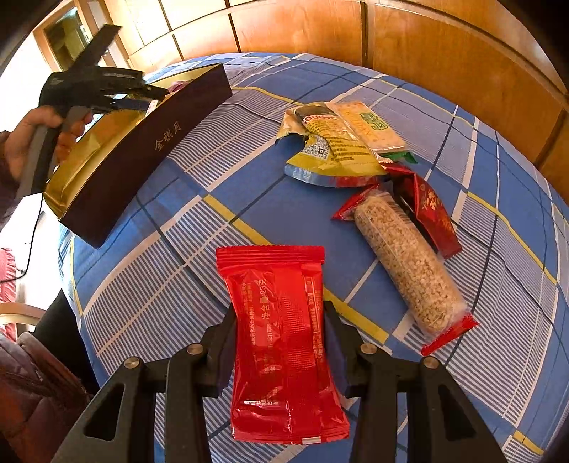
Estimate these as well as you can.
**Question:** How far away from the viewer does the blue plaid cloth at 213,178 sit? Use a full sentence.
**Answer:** The scene depth at the blue plaid cloth at 213,178 is 6.9 in.

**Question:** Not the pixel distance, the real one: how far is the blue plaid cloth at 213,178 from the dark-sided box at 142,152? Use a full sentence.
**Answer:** The distance separating the blue plaid cloth at 213,178 and the dark-sided box at 142,152 is roughly 3.4 in.

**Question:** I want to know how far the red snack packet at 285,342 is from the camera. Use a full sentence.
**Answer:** The scene depth at the red snack packet at 285,342 is 4.0 in.

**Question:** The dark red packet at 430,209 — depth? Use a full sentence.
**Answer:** From the viewpoint of this photo, the dark red packet at 430,209 is 4.6 in away.

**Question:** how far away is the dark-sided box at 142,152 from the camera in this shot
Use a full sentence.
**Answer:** Relative to the camera, the dark-sided box at 142,152 sits at a depth of 6.7 in.

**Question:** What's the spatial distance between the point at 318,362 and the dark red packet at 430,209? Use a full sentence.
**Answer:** distance from the point at 318,362 to the dark red packet at 430,209 is roughly 4.5 in

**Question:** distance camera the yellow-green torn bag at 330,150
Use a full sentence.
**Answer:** The photo places the yellow-green torn bag at 330,150 at a depth of 5.2 in.

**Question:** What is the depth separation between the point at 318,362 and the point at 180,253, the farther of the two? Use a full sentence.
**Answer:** In this image, the point at 180,253 is behind the point at 318,362 by roughly 1.9 in.

